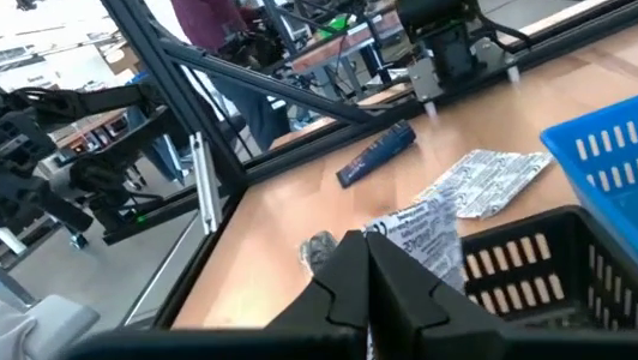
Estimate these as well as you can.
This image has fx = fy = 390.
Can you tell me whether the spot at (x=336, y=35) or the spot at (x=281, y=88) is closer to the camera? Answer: The spot at (x=281, y=88)
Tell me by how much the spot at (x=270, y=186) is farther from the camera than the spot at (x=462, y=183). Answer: ~22.7 cm
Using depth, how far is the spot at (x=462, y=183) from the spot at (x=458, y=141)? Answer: ~8.6 cm
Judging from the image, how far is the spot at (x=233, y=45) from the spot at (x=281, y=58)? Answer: ~22.2 cm
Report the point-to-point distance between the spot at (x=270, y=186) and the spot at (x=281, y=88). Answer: ~13.8 cm
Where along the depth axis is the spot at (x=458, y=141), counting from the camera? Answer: ~40.5 cm
